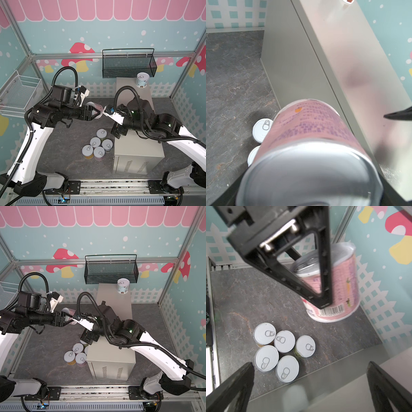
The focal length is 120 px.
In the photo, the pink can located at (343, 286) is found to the right of the gripper.
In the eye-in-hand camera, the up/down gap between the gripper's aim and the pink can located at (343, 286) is 5.1 cm up.
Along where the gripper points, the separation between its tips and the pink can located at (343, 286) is 4.8 cm.
